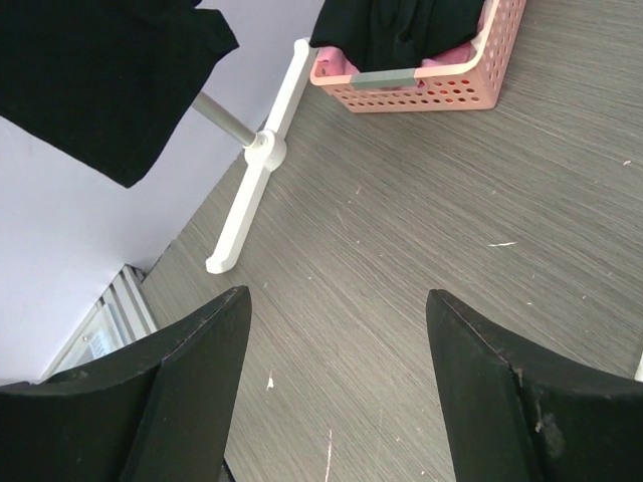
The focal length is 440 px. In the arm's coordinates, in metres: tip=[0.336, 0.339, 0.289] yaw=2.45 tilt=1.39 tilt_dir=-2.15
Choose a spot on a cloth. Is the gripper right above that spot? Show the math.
Cloth: at (90, 69)
Going straight down, the gripper lands at: (510, 399)
Gap right in the image ≈ -0.202 m
Gap up in the image ≈ 0.213 m
Image right, in the arm's axes = (cos(yaw), sin(yaw)) = (cos(2.45), sin(2.45)) = (-0.770, 0.638)
Image up, in the arm's axes = (-sin(yaw), cos(yaw)) = (-0.638, -0.770)
Move = gap right × image right + gap up × image up = -0.202 × (-0.770, 0.638) + 0.213 × (-0.638, -0.770) = (0.020, -0.293) m
Goal = tip + move = (0.336, 0.339) + (0.020, -0.293) = (0.356, 0.046) m
Distance to move = √(0.020² + (-0.293)²) = 0.294 m
Lined up (within 0.02 m)? 0.294 ≥ 0.02, so no
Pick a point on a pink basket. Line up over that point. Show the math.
Pink basket: at (445, 87)
Going straight down, the gripper lands at: (510, 399)
Gap right in the image ≈ 0.002 m
Gap up in the image ≈ 0.297 m
Image right, in the arm's axes = (cos(yaw), sin(yaw)) = (cos(2.45), sin(2.45)) = (-0.770, 0.638)
Image up, in the arm's axes = (-sin(yaw), cos(yaw)) = (-0.638, -0.770)
Move = gap right × image right + gap up × image up = 0.002 × (-0.770, 0.638) + 0.297 × (-0.638, -0.770) = (-0.191, -0.227) m
Goal = tip + move = (0.336, 0.339) + (-0.191, -0.227) = (0.145, 0.112) m
Distance to move = √((-0.191)² + (-0.227)²) = 0.297 m
Lined up already (within 0.02 m)? 0.297 ≥ 0.02, so no
